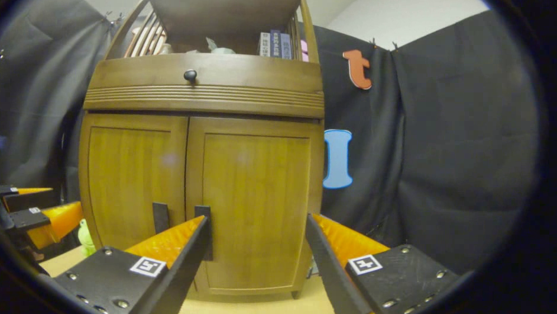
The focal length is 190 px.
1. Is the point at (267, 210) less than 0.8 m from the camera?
yes
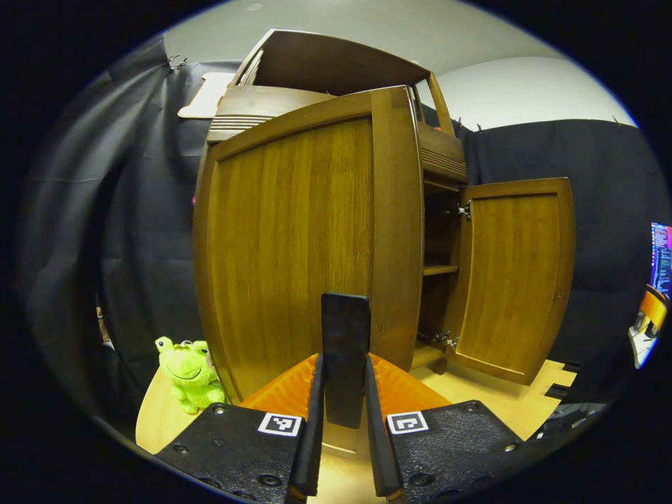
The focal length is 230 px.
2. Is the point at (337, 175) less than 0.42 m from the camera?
yes
